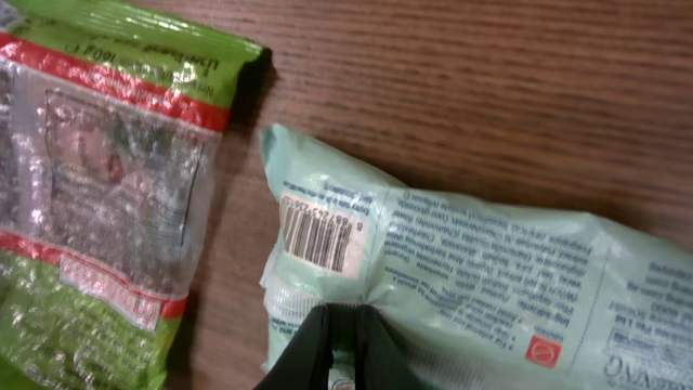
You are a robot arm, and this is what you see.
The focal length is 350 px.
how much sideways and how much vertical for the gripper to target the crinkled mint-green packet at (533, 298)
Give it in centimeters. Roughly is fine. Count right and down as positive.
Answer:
(+4, -2)
